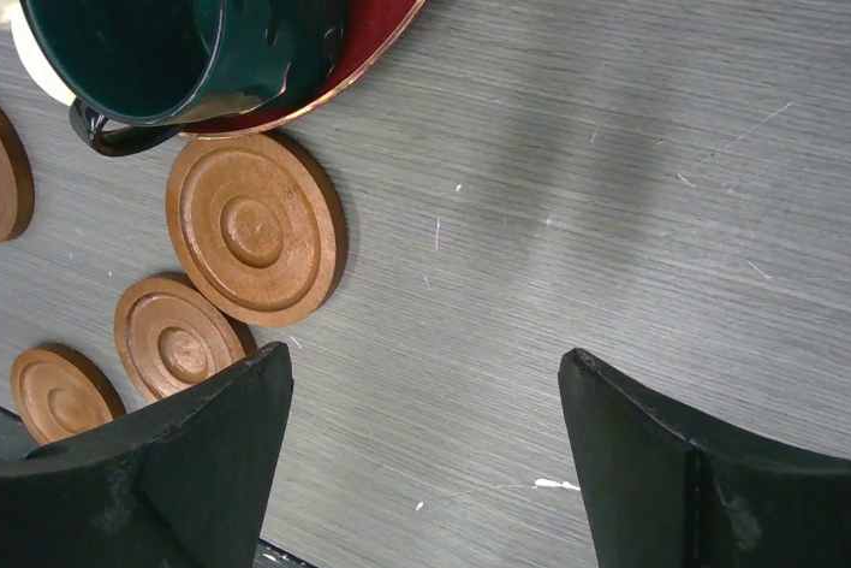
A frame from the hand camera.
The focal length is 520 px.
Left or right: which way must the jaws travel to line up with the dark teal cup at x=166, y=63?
Left, no doubt.
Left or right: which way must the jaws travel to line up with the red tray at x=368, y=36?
Left, no doubt.
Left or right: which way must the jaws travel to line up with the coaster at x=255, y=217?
Left, no doubt.
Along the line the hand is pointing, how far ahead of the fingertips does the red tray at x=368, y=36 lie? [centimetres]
Roughly 14.6 centimetres.
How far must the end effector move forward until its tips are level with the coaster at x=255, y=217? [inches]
Close to 5.1 inches.
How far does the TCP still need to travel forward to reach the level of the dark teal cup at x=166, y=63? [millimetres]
Roughly 136 millimetres ahead of the tips.
